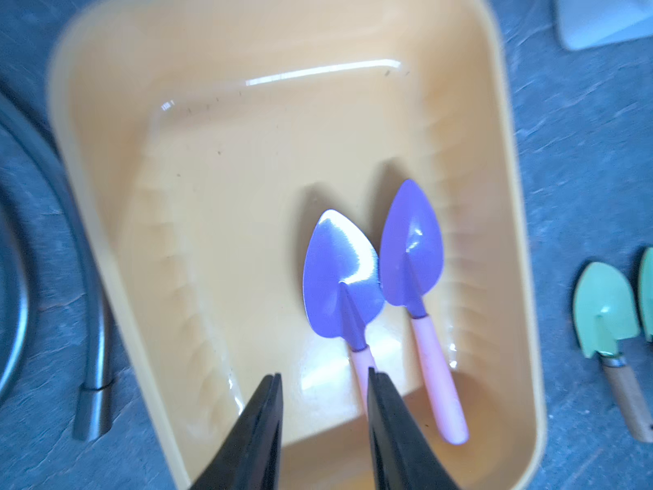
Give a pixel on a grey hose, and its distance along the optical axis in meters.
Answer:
(94, 297), 0.184 meters

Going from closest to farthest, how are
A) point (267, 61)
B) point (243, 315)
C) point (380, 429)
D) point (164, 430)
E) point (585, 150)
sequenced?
1. point (380, 429)
2. point (164, 430)
3. point (267, 61)
4. point (243, 315)
5. point (585, 150)

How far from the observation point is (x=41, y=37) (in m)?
0.172

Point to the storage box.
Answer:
(107, 169)

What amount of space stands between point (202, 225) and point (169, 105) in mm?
81

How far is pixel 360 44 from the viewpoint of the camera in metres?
0.203

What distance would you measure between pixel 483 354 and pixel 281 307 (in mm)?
185

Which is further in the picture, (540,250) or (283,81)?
(540,250)

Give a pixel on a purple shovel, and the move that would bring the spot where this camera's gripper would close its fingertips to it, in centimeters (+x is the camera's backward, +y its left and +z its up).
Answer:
(343, 272), offset (-12.9, -1.5, 2.8)

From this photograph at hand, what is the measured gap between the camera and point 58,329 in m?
0.193

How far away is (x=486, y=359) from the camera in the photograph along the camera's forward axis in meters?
0.248

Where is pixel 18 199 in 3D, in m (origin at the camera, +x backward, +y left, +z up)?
(-0.178, 0.207, 0.029)

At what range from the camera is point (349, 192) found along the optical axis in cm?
22.9

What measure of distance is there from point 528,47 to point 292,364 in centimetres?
35.0

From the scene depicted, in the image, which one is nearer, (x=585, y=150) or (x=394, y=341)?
(x=394, y=341)

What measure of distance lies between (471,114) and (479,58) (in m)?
0.033

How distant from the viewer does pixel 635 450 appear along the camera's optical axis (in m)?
0.362

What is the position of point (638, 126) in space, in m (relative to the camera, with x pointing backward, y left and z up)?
(-0.305, -0.343, 0.122)

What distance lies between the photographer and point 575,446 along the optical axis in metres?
0.336

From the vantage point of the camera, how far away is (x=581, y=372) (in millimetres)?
325
